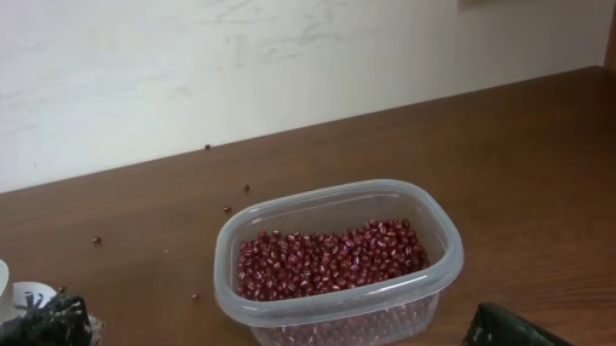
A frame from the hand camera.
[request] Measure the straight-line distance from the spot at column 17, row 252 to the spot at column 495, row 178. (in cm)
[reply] Approximately 55.6 centimetres.
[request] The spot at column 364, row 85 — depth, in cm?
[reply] Approximately 61.8 centimetres.
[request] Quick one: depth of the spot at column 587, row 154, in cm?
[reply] Approximately 44.5 centimetres.
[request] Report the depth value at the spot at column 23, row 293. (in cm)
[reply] Approximately 31.4 centimetres.
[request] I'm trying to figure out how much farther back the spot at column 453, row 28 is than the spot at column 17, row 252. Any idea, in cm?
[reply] Approximately 15.2 centimetres.
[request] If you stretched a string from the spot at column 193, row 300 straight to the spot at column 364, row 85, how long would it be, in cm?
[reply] Approximately 41.9 centimetres.
